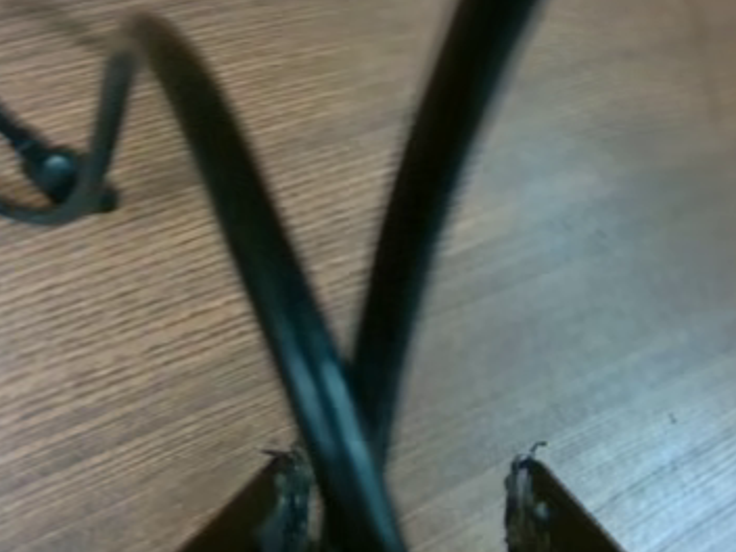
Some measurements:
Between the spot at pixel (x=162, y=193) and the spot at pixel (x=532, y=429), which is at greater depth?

spot at pixel (x=532, y=429)

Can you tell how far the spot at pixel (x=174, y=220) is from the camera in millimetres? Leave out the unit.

219

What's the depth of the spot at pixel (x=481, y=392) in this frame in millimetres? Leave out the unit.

257

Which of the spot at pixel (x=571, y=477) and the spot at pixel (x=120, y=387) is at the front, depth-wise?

spot at pixel (x=120, y=387)

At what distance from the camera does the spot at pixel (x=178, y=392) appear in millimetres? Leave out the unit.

221

